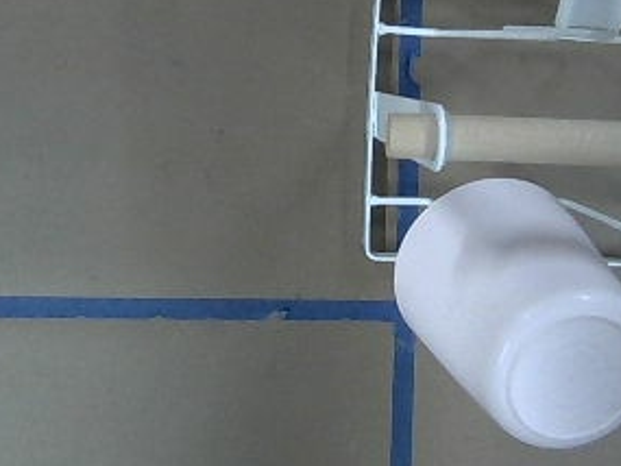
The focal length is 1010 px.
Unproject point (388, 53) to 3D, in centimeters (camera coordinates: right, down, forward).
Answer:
(3.6, -8.2, 45.9)

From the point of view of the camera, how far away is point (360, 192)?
1.538ft

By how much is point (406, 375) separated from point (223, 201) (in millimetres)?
119

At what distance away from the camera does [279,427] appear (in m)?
0.484

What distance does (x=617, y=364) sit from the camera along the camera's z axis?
32.2 centimetres

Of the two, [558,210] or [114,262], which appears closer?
[558,210]

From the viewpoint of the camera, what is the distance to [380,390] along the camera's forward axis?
484 mm

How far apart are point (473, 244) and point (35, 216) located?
21.6cm

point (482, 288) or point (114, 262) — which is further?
point (114, 262)

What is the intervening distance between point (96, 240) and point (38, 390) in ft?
0.249

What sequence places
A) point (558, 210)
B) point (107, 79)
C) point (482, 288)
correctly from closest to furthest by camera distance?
point (482, 288), point (558, 210), point (107, 79)

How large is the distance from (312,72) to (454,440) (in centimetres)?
18.6

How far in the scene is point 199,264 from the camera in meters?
0.472

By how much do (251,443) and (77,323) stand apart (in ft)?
0.325

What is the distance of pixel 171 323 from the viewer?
0.475 m

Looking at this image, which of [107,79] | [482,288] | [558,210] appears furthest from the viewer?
[107,79]

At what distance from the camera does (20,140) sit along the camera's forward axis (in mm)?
460

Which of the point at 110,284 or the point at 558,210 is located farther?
the point at 110,284

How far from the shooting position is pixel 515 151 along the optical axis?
11.59 inches

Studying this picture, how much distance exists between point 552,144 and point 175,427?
0.850 ft

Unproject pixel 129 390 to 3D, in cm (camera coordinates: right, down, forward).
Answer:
(-8.4, 7.3, 47.9)

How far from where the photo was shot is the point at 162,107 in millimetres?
460

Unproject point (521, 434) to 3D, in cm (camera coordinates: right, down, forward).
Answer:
(6.7, 6.4, 32.7)
